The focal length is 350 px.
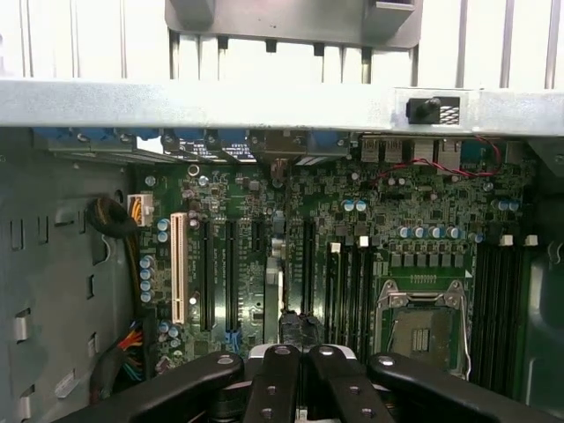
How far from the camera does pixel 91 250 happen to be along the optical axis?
0.22 meters

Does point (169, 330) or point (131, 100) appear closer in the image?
point (131, 100)

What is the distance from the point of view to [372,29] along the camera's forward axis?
280 millimetres

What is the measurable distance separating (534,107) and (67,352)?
0.26 meters

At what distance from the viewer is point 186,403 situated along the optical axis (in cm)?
8.7

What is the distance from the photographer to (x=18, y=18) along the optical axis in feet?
0.92

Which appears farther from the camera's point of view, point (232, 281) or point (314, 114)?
point (232, 281)

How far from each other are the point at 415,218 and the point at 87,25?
0.31 metres

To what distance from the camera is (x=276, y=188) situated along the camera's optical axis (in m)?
0.28

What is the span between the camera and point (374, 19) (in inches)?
10.38

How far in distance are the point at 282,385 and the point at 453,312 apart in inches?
9.85

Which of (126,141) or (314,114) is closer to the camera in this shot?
(314,114)

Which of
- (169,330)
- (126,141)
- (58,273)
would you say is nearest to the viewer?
(126,141)

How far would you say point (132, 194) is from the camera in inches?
10.78

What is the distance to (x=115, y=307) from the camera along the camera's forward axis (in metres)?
0.25

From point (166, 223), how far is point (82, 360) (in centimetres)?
10.7

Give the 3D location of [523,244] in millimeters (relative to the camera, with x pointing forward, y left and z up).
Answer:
(272, -192, -23)

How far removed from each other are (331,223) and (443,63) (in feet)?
0.55

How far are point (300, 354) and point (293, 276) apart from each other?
16.7cm

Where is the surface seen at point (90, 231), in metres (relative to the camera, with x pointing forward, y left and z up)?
(0.219, 0.121, -0.010)

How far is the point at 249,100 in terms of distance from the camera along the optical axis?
0.402 ft

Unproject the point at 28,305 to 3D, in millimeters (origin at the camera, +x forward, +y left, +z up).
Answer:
(164, 121, -43)

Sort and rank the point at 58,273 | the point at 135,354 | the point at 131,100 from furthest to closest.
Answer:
the point at 135,354, the point at 58,273, the point at 131,100
